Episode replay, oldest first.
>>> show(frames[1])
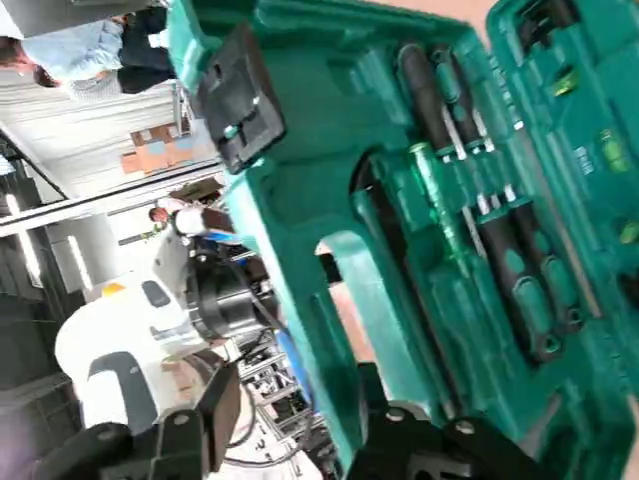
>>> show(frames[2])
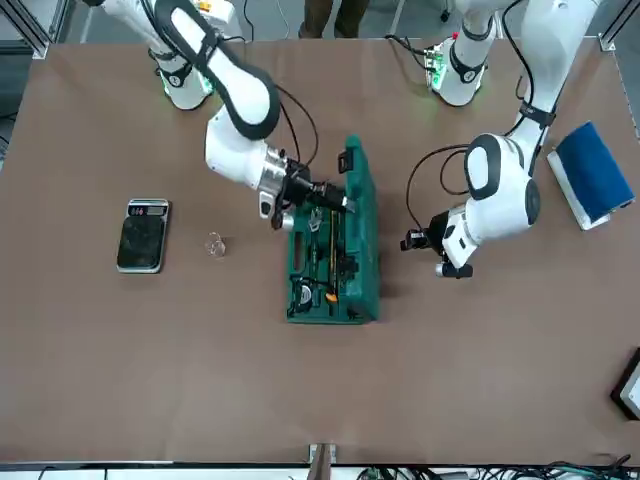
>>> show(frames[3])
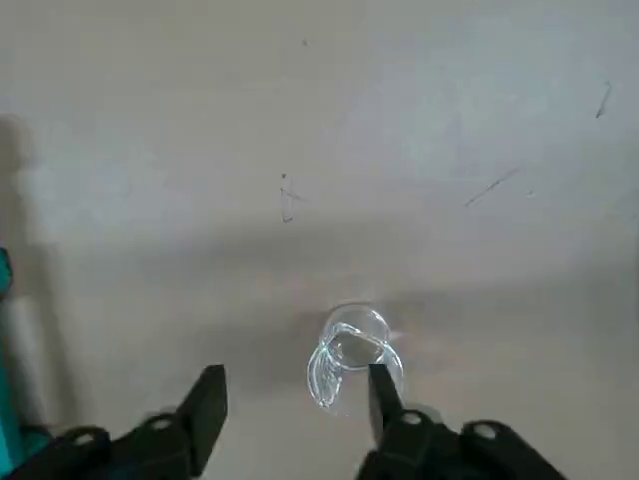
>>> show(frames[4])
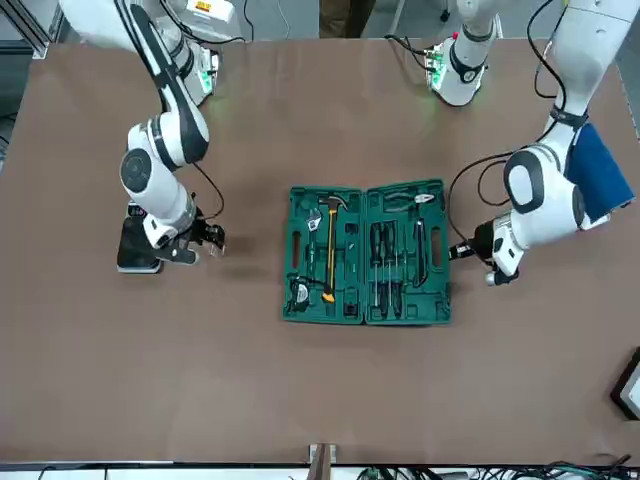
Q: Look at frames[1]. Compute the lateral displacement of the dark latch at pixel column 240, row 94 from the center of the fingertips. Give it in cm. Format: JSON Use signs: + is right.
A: {"right_cm": -2.1}
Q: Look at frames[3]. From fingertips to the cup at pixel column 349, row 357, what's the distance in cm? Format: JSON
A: {"estimate_cm": 10.6}
